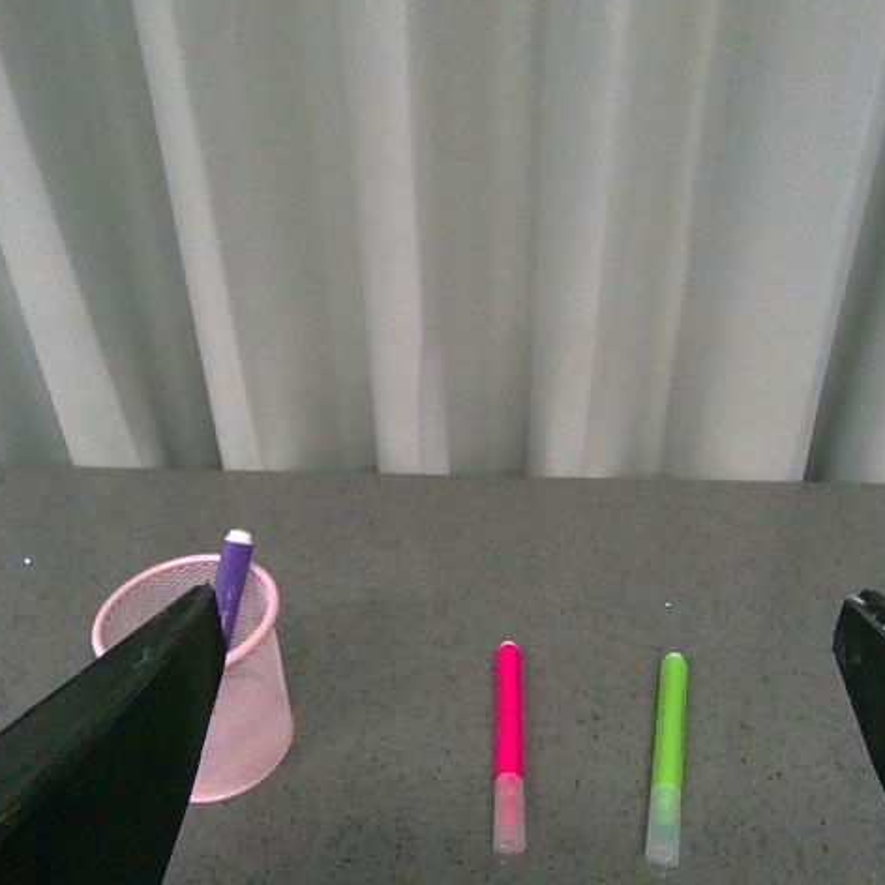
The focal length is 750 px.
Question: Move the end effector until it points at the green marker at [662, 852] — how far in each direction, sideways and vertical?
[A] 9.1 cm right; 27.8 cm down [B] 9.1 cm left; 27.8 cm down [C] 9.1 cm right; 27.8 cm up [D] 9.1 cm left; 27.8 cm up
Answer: [A]

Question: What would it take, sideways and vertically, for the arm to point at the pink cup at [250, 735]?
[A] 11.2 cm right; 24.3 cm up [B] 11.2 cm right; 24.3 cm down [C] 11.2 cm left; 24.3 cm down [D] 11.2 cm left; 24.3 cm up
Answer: [C]

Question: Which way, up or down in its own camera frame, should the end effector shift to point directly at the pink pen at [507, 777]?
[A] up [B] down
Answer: [B]

